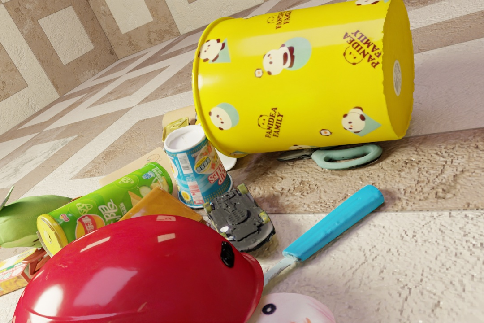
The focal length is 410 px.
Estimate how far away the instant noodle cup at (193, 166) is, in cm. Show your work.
Edges: (172, 131), (211, 201)
Real size across the view: about 13.0 cm
Apparent size = sqrt((211 - 172)^2 + (201 - 131)^2) = 80 px
Depth = focal length * real size / apparent size = 410 * 13.0 / 80 = 66.6 cm
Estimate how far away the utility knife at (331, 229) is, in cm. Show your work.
Edges: (263, 275), (380, 190)
Real size across the view: about 16.5 cm
Apparent size = sqrt((380 - 263)^2 + (275 - 190)^2) = 145 px
Depth = focal length * real size / apparent size = 410 * 16.5 / 145 = 46.7 cm
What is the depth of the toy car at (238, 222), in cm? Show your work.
Edges: (222, 194), (259, 247)
Real size across the view: about 8.7 cm
Apparent size = sqrt((259 - 222)^2 + (247 - 194)^2) = 65 px
Depth = focal length * real size / apparent size = 410 * 8.7 / 65 = 54.9 cm
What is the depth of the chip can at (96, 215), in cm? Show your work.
Edges: (38, 240), (168, 173)
Real size across the view: about 22.8 cm
Apparent size = sqrt((168 - 38)^2 + (240 - 173)^2) = 146 px
Depth = focal length * real size / apparent size = 410 * 22.8 / 146 = 64.0 cm
